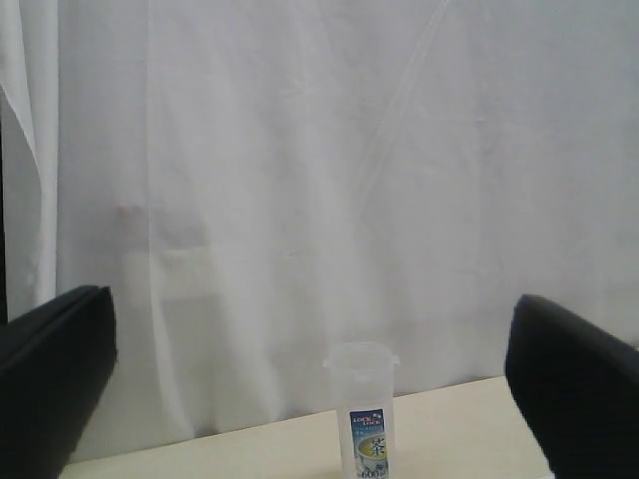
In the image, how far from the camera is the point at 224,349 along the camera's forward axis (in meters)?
0.74

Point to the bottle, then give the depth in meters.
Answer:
(368, 420), 0.571 meters

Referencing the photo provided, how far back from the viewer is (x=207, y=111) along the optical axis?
0.70 metres

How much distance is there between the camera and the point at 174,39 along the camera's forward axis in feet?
2.25

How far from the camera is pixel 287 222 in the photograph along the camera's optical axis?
0.75 m

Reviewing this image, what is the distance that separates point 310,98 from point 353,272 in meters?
0.28

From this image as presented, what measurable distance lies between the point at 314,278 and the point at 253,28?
38.3 cm

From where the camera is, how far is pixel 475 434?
2.302 feet

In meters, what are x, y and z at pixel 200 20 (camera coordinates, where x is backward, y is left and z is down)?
(-0.691, 0.164, -0.275)

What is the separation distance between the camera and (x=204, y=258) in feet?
2.37

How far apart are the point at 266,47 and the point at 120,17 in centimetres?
19.8

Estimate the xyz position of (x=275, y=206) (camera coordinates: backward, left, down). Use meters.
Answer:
(-0.742, 0.064, -0.017)

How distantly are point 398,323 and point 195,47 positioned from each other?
0.53 metres

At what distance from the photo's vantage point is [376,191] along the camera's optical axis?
2.557 feet

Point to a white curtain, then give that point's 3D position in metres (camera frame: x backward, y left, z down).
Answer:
(301, 150), at (-0.742, 0.025, -0.101)

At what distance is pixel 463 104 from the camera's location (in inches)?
31.45
